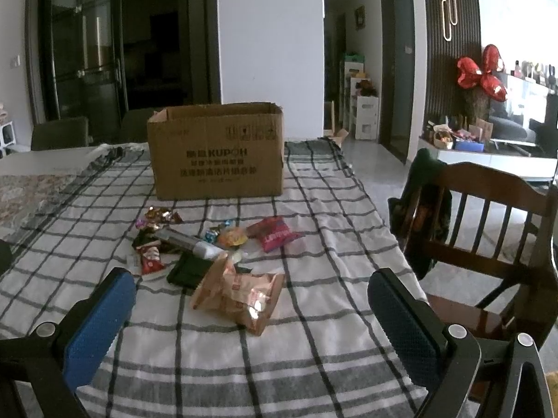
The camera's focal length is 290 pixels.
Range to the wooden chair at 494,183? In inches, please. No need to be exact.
about 17 inches
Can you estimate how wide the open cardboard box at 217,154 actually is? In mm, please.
about 231 millimetres
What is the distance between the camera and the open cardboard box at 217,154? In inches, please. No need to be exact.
about 19 inches
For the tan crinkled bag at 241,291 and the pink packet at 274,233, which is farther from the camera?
the pink packet
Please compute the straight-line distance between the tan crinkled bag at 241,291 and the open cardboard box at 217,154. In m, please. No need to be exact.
about 0.27 metres
